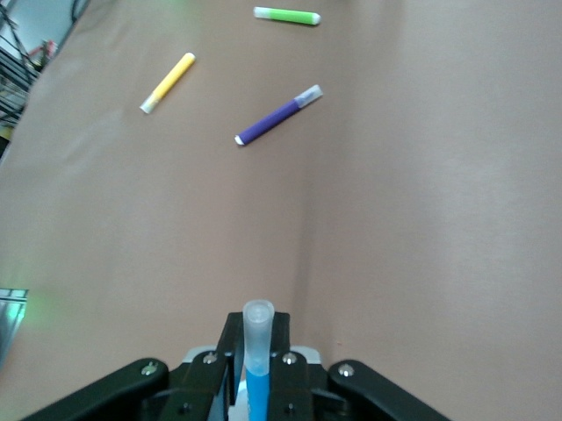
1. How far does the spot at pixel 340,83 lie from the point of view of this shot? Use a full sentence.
The distance from the camera to the spot at pixel 340,83 is 0.451m.
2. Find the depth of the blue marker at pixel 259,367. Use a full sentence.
The blue marker at pixel 259,367 has a depth from the camera of 0.156m.
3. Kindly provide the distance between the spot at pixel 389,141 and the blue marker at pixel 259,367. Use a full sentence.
From the spot at pixel 389,141 to the blue marker at pixel 259,367 it is 0.308m.
